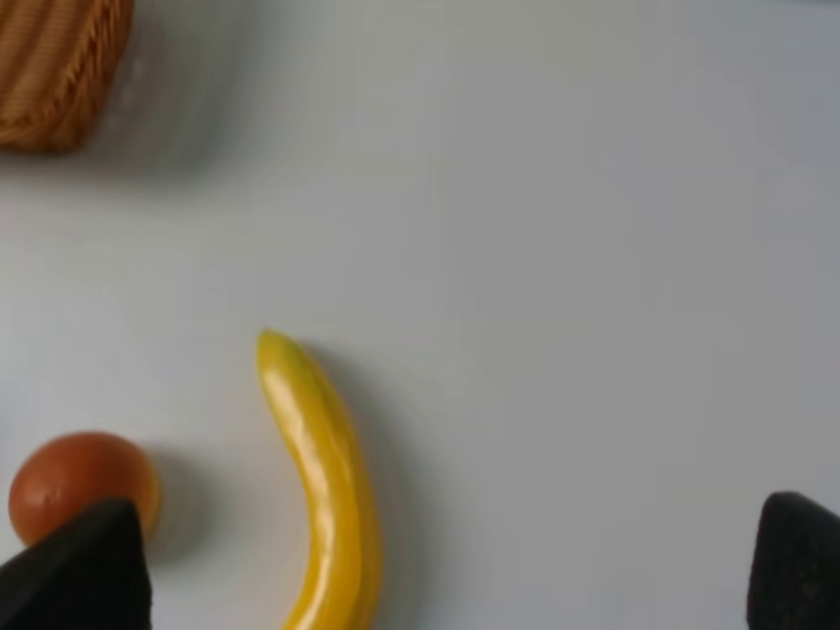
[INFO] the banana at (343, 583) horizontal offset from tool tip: Left: 1.5 inches.
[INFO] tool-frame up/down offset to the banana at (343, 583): Down: 7.0 inches.
